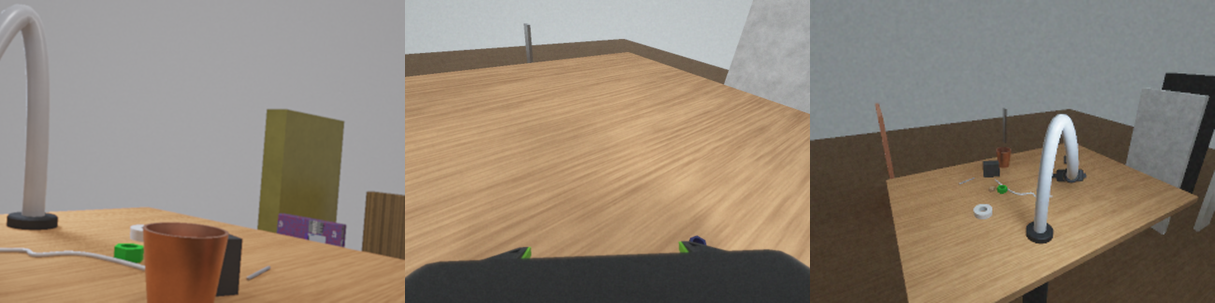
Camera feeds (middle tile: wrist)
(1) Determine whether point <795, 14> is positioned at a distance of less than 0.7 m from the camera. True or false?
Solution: False
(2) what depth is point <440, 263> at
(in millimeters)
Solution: 67 mm
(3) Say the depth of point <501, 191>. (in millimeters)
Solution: 189 mm
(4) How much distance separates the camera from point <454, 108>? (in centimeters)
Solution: 29.2 cm
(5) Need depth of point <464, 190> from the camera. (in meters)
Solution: 0.186 m
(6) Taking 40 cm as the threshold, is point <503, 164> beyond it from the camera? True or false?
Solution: False
